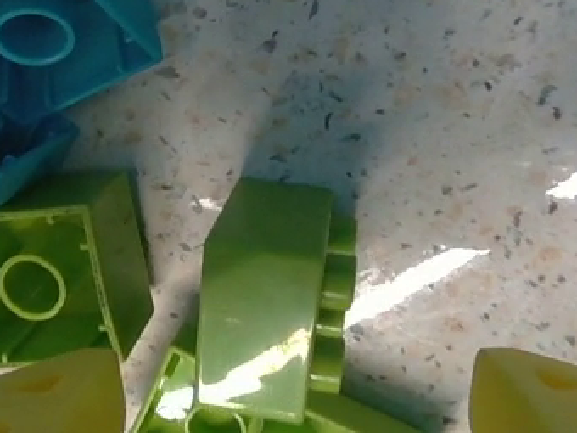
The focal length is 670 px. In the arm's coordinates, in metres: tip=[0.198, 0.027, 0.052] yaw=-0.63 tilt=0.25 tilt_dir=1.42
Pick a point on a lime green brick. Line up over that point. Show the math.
Lime green brick: pixel (36, 281)
Going straight down, the gripper lands at: (305, 333)
Offset right in the picture ≈ -0.053 m
Offset up in the picture ≈ -0.002 m
Picture right, in the arm's axes = (cos(yaw), sin(yaw)) = (cos(-0.63), sin(-0.63)) = (0.808, -0.589)
Picture up, in the arm's axes = (-sin(yaw), cos(yaw)) = (0.589, 0.808)
Move = offset right * picture right + offset up * picture up = -0.053 * (0.808, -0.589) + (-0.002) * (0.589, 0.808) = (-0.044, 0.030) m
New position = tip + move = (0.198, 0.027) + (-0.044, 0.030) = (0.154, 0.057) m
Length of the move = sqrt((-0.044)^2 + 0.030^2) = 0.053 m
Lined up before the move (within 0.02 m)? 0.053 >= 0.02, so no
